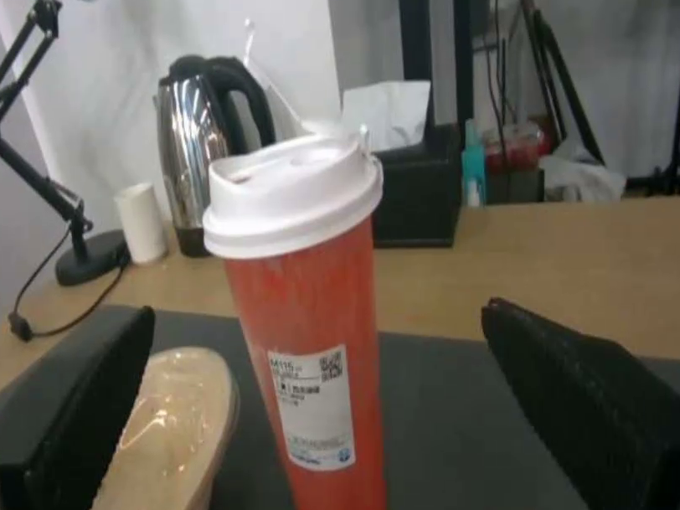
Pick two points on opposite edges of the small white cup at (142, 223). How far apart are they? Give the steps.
True span ≈ 6.6 cm
Endpoints: (123, 229), (162, 218)
Span in pixels = √((162 - 123)² + (229 - 218)²) = 41 px
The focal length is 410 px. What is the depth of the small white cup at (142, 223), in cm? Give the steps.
Depth = focal length × true span / span in pixels = 410 × 6.6 / 41 = 66.0 cm
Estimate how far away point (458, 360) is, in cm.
36.8
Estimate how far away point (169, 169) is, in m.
0.668
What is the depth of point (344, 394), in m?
0.205
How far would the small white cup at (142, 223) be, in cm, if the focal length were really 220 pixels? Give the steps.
Depth = focal length × true span / span in pixels = 220 × 6.6 / 41 = 35.4 cm
